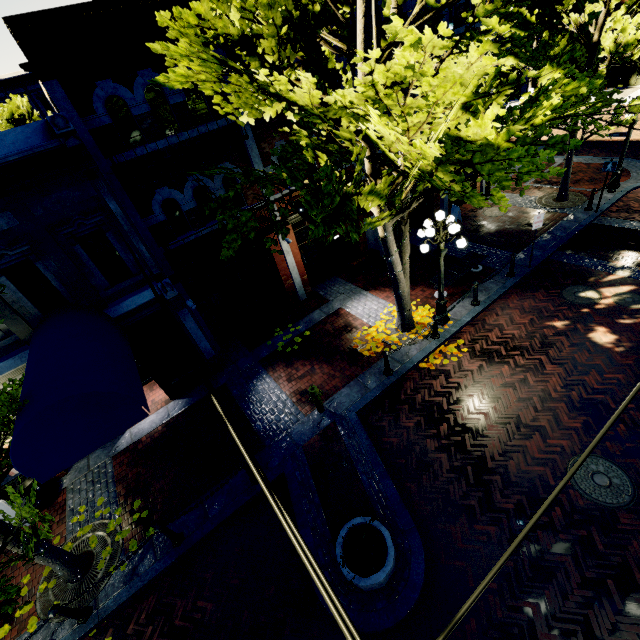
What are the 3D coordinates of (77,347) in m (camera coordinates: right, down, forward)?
(-4.87, 0.55, 6.42)

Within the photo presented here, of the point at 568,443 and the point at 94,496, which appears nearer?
the point at 568,443

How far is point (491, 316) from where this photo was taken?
1020 cm

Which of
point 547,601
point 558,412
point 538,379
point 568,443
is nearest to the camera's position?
point 547,601

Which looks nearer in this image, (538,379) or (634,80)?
(538,379)

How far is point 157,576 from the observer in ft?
22.1

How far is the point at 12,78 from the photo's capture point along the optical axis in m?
30.6

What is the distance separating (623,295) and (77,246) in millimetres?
15018

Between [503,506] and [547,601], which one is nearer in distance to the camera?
[547,601]

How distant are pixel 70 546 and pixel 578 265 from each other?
664 inches

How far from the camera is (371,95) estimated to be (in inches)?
178

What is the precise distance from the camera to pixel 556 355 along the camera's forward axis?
28.0ft

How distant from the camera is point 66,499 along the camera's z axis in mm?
8641

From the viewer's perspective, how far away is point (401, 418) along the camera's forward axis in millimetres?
8227

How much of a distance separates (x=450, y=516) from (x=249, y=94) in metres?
8.33

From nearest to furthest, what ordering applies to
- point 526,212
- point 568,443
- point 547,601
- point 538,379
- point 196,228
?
1. point 547,601
2. point 568,443
3. point 538,379
4. point 196,228
5. point 526,212

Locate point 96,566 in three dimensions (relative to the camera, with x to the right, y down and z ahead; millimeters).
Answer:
(-4957, 5467, 7098)

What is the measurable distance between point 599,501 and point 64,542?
11.7 meters

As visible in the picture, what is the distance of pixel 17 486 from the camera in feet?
26.9

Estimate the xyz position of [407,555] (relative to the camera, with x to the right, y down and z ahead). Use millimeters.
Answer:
(1616, 4350, 5910)

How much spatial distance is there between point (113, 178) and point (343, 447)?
897 cm

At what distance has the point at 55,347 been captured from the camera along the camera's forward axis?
21.1 feet

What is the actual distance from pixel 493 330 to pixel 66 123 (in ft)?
37.8
